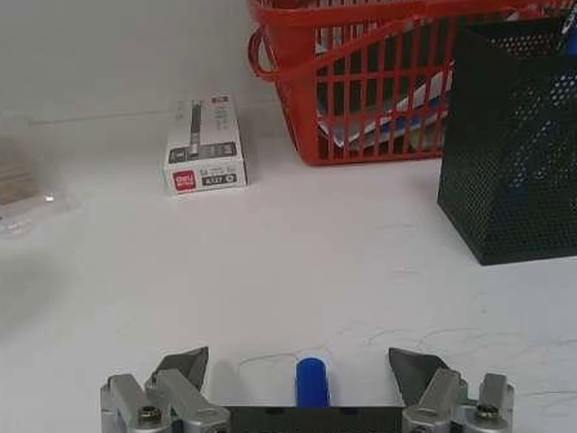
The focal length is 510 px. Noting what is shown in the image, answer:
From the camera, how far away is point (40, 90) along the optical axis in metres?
0.505

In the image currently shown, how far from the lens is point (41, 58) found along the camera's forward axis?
0.489 meters

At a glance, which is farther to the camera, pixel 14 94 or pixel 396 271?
pixel 14 94

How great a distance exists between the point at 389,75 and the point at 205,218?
15.4 centimetres

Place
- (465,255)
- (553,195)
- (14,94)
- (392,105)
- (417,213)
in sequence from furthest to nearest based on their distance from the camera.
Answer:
1. (14,94)
2. (392,105)
3. (417,213)
4. (465,255)
5. (553,195)

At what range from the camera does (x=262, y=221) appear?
0.329m

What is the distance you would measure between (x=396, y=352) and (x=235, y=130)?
0.247 meters

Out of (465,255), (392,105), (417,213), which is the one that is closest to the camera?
(465,255)

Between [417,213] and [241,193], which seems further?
[241,193]

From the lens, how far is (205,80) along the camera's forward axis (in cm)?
51.1

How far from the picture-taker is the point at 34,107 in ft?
1.685

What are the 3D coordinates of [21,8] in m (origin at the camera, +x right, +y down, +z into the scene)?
(-0.246, -0.191, 0.465)

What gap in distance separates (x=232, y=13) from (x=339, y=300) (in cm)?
33.1

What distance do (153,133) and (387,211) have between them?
249 mm

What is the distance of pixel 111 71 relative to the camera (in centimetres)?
50.0

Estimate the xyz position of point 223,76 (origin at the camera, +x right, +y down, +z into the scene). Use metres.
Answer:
(-0.065, -0.139, 0.511)

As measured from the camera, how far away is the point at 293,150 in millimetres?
418

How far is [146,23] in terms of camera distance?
480 mm

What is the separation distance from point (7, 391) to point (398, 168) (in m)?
0.286

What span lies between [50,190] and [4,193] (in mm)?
32

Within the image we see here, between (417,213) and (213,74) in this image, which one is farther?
(213,74)

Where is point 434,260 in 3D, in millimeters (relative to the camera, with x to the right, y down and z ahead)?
(81, 25, 281)

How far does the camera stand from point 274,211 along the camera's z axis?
13.31 inches
